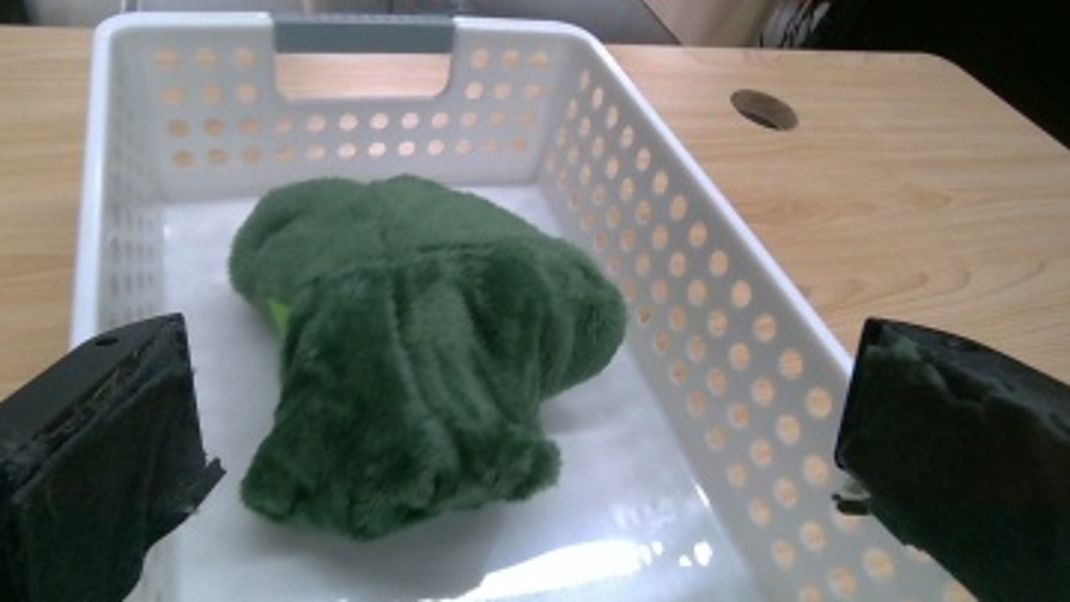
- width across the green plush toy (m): 0.116
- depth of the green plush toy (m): 0.187
